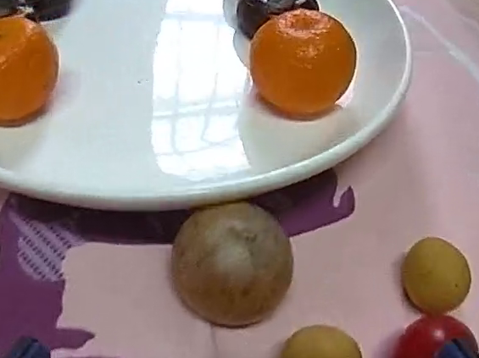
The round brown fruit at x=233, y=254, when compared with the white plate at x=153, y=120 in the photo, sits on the right.
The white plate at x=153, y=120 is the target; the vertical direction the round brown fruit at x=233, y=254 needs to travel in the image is up.
